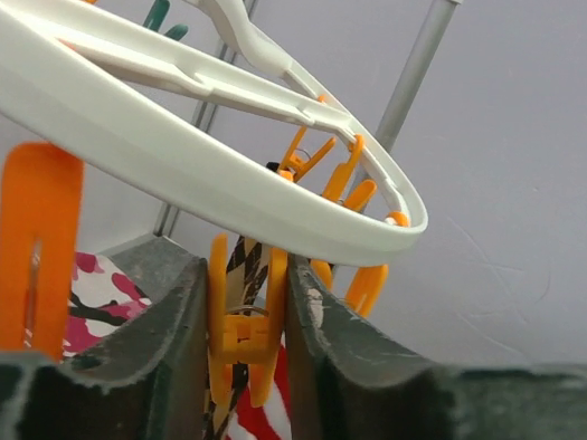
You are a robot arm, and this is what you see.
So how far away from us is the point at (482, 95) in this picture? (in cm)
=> 70.6
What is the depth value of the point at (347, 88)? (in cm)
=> 76.9
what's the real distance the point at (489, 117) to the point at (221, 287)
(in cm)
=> 67.6
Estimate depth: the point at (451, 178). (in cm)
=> 74.5
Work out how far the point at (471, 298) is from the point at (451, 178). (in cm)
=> 19.0
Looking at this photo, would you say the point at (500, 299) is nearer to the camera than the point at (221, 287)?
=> no
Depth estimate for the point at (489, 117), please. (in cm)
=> 71.0
